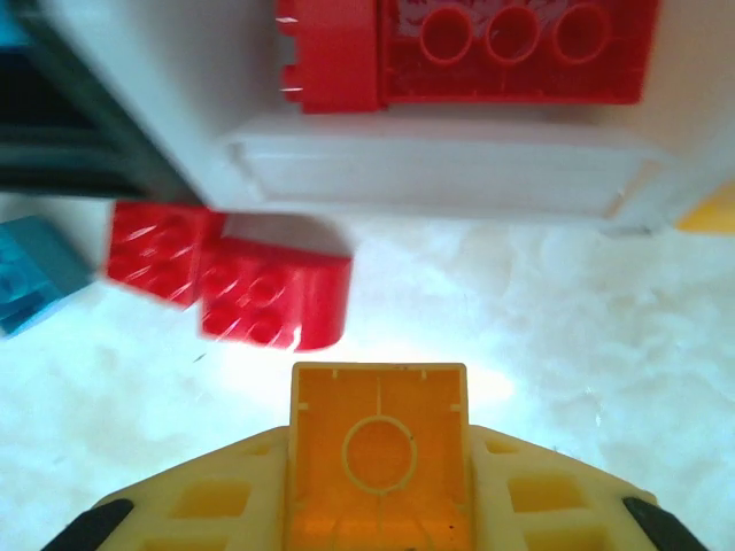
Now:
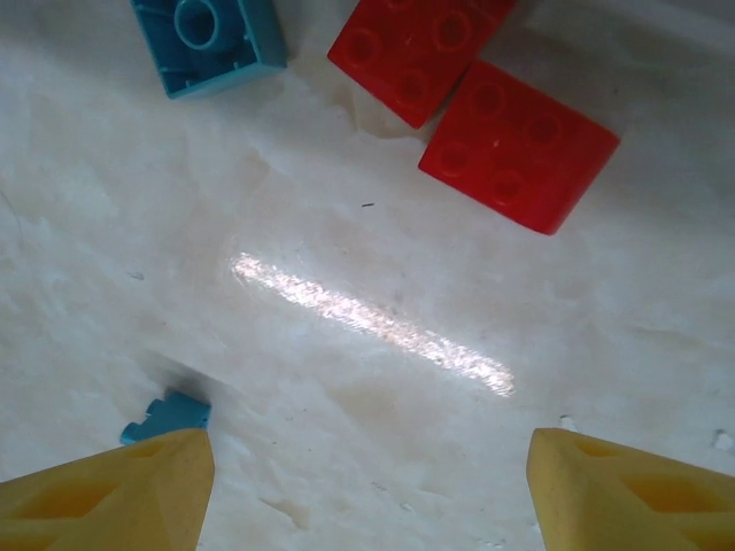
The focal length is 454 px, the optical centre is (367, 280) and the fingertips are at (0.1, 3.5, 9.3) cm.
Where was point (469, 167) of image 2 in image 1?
[229, 327]
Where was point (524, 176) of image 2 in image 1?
[270, 322]
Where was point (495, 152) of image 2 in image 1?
[247, 309]
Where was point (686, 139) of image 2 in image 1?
[402, 241]
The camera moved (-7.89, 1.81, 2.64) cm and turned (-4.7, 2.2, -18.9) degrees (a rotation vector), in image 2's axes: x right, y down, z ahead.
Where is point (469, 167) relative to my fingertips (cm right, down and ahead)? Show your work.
Match in image 1: (229, 327)
Lens distortion: small
Corrected for the turn = (229, 327) rotated by (4.7, -2.2, 18.9) degrees = (208, 240)
Disparity in x = 208 - 469 = -261 px
Pixels from centre = 208 - 367 = -159 px
Depth = (focal length * move right - pixels from centre * move ahead) / disparity = (454 * (-7.89) - (-159) * 2.64) / (-261) = (-3582.06 - (-419.76)) / (-261) = -3162.3 / (-261) = 12.1 cm
Right of the camera = (x - centre x) * depth / focal length = (469 - 367) * 12.1 / 454 = 2.7 cm
Down from the camera = (y - centre y) * depth / focal length = (167 - 280) * 12.1 / 454 = -3.0 cm
Offset = (right, down, depth) - fingertips = (2.7, -3.0, 12.1) - (0.1, 3.5, 9.3) = (2.6, -6.5, 2.8) cm
Between the fingers? no
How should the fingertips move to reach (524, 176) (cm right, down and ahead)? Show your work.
Match in image 1: (270, 322)
Lens distortion: small
Corrected for the turn = (270, 322) rotated by (4.7, -2.2, 18.9) degrees = (250, 249)
Disparity in x = 250 - 524 = -274 px
Pixels from centre = 250 - 367 = -117 px
Depth = (focal length * move right - pixels from centre * move ahead) / disparity = (454 * (-7.89) - (-117) * 2.64) / (-274) = (-3582.06 - (-308.88)) / (-274) = -3273.18 / (-274) = 11.9 cm
Right of the camera = (x - centre x) * depth / focal length = (524 - 367) * 11.9 / 454 = 4.1 cm
Down from the camera = (y - centre y) * depth / focal length = (176 - 280) * 11.9 / 454 = -2.7 cm
Offset = (right, down, depth) - fingertips = (4.1, -2.7, 11.9) - (0.1, 3.5, 9.3) = (4.0, -6.2, 2.6) cm
Between the fingers? no
